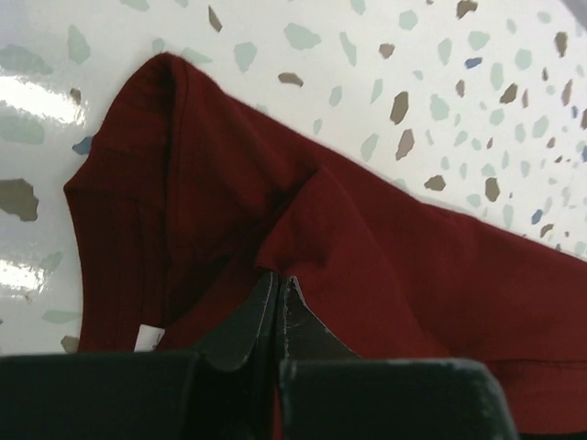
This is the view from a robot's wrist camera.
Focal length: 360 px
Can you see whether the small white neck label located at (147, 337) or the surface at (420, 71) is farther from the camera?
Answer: the surface at (420, 71)
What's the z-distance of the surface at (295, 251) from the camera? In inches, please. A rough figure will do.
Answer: 7 in
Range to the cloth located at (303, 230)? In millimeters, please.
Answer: 179 mm
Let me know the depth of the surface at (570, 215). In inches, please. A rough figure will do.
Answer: 13 in
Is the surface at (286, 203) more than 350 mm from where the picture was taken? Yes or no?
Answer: no
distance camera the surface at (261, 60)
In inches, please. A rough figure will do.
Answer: 7 in
